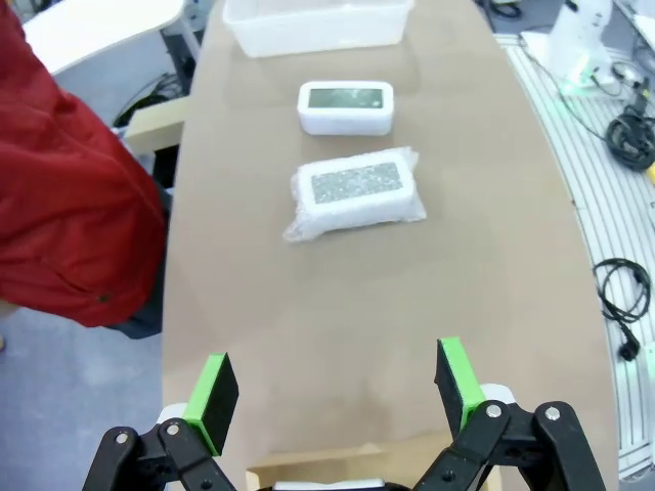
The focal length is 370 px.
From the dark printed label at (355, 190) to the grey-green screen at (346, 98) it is 0.163 metres.
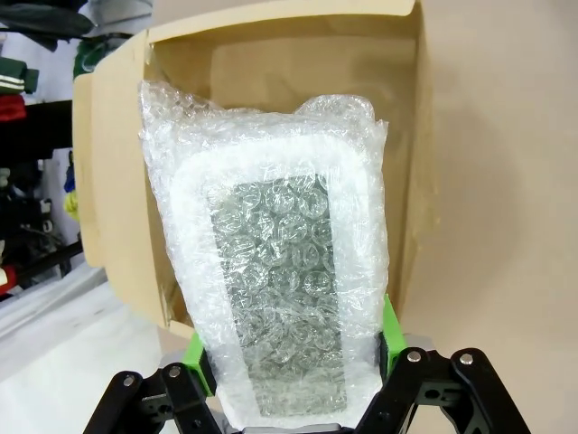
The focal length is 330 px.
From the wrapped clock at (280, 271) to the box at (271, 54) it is 0.211 metres.
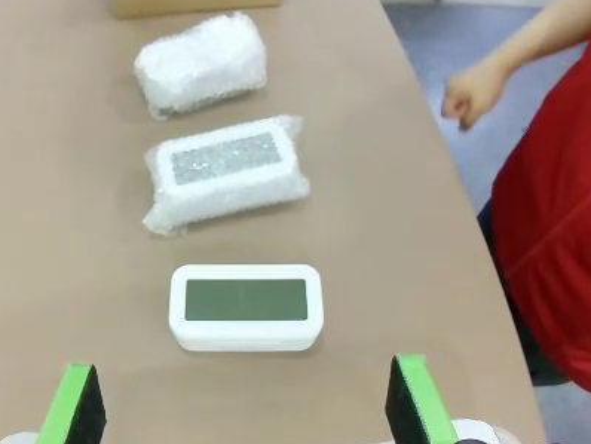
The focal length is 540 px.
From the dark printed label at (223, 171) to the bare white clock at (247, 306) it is 0.141 metres.
